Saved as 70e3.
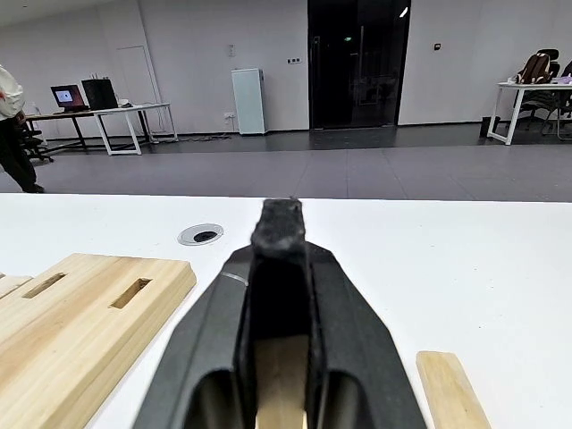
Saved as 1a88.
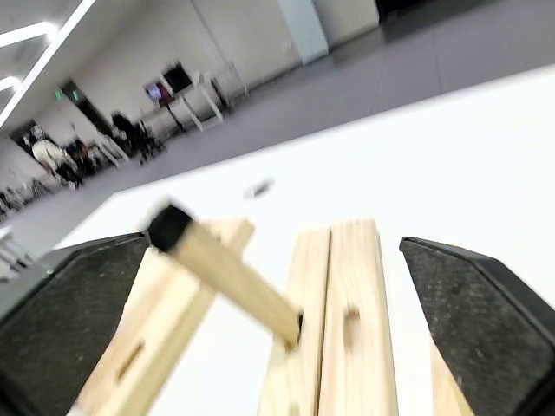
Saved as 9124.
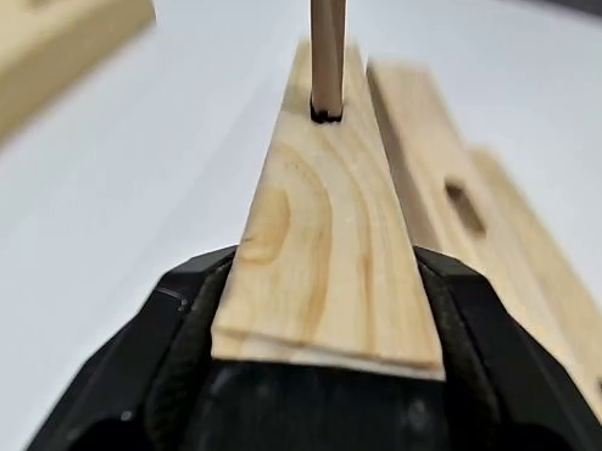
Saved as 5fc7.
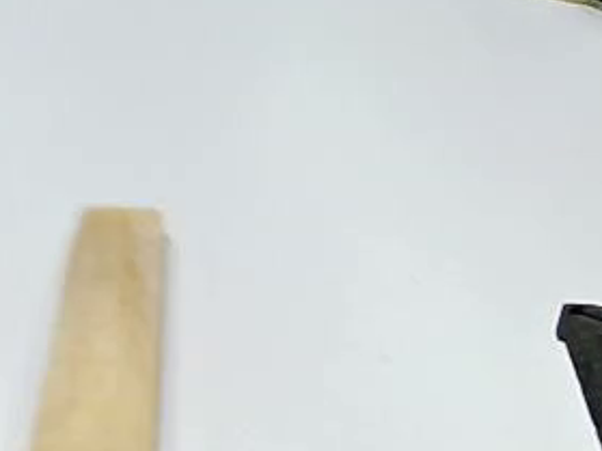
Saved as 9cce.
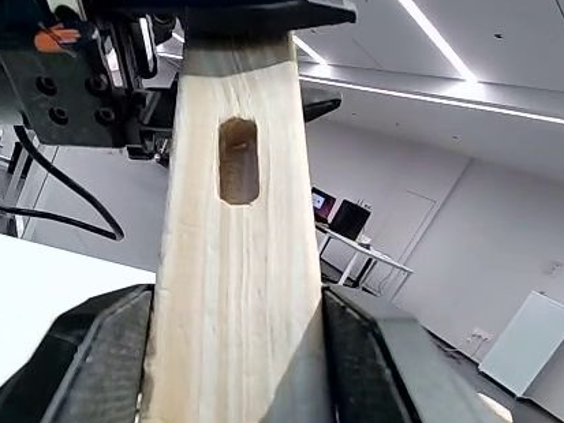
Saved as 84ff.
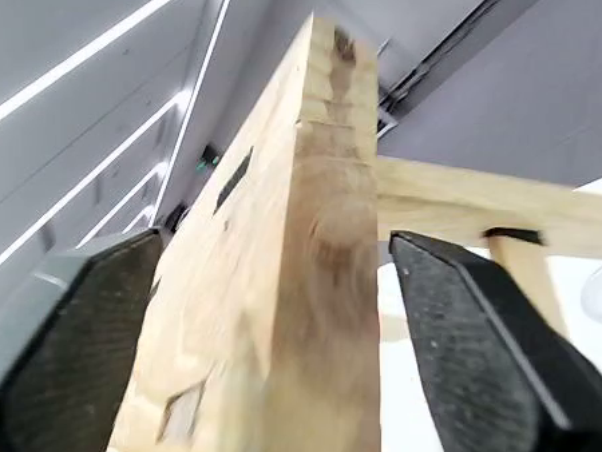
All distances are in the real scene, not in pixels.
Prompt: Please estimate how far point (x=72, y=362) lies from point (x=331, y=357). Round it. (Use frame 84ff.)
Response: about 2 in

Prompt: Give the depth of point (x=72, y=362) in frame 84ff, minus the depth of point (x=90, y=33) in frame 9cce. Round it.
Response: -3 in

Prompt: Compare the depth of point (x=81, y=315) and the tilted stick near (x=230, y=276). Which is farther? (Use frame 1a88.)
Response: the tilted stick near (x=230, y=276)

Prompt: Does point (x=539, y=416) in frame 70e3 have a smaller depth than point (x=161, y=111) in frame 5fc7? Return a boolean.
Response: true

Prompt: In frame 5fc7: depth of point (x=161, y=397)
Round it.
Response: about 6 in

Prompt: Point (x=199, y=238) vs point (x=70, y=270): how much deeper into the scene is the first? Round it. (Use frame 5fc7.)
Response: about 1 in

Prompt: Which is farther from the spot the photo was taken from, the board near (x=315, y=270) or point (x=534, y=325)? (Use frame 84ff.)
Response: the board near (x=315, y=270)

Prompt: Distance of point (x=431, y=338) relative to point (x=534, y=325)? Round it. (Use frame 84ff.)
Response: about 1 in

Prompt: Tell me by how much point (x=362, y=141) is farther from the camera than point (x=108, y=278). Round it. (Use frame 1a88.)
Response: about 12 in

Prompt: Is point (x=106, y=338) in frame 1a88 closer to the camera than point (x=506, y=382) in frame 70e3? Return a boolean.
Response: true

